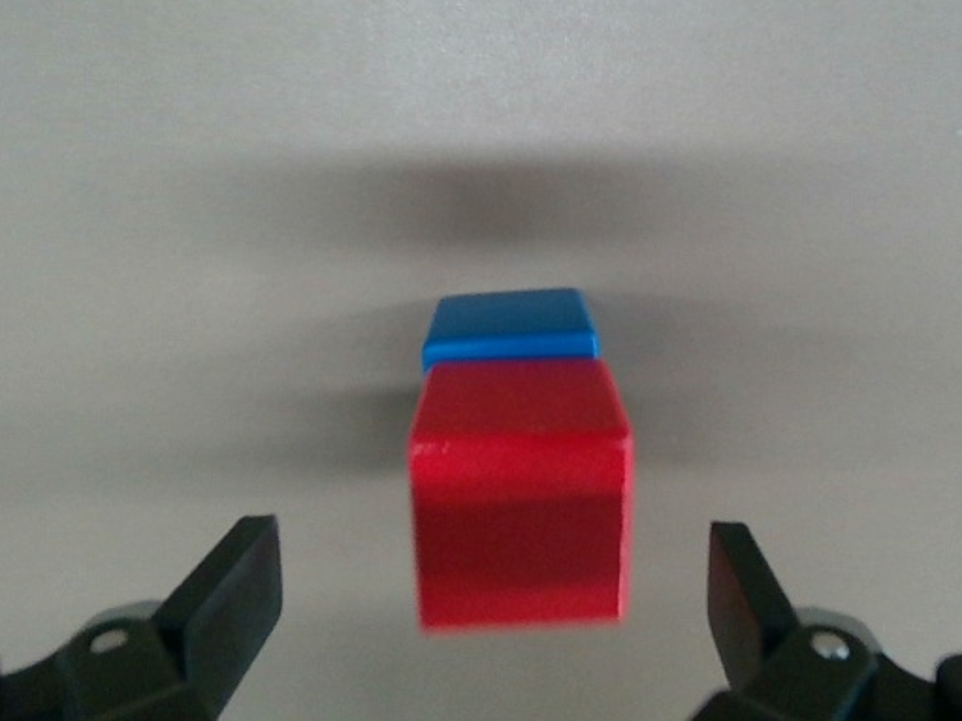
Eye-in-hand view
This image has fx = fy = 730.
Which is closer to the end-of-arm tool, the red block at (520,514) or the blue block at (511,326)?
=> The red block.
